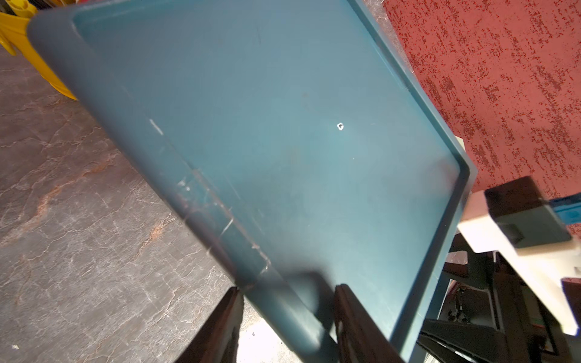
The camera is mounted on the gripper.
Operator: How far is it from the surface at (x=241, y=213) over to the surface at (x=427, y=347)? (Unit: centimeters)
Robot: about 22.1 centimeters
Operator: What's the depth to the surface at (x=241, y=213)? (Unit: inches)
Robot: about 3.5 inches
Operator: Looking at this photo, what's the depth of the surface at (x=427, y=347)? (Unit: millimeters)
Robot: about 187 millimeters
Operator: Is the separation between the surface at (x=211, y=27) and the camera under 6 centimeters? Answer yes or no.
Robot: no
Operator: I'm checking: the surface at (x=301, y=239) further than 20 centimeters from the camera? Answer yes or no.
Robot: no
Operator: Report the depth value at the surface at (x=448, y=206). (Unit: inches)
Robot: about 6.4 inches
